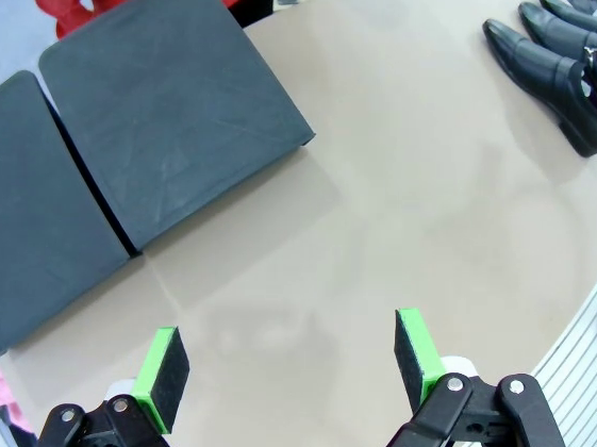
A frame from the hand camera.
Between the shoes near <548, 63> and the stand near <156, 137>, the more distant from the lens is the shoes.
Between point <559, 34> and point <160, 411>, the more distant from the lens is point <559, 34>.
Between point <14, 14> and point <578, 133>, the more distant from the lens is point <14, 14>.
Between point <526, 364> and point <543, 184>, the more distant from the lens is point <543, 184>.
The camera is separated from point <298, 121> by 15.2 inches.
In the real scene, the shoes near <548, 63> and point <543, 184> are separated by 7.1 inches, point to point.
